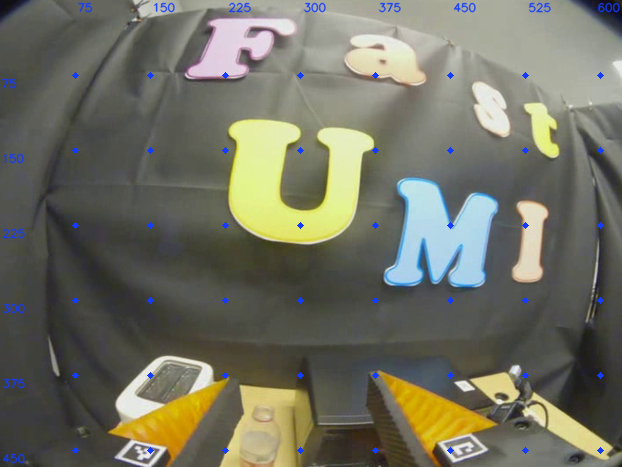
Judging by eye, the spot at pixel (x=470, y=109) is 73.7 cm from the camera.
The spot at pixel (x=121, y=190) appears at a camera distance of 60.4 cm.
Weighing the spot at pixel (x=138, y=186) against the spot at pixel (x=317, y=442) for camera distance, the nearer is the spot at pixel (x=317, y=442).
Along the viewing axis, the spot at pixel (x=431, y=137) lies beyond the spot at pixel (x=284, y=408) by 14.8 cm.
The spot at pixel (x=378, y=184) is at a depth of 71.2 cm.
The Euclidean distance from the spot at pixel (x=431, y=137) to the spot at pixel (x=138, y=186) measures 81.4 cm.
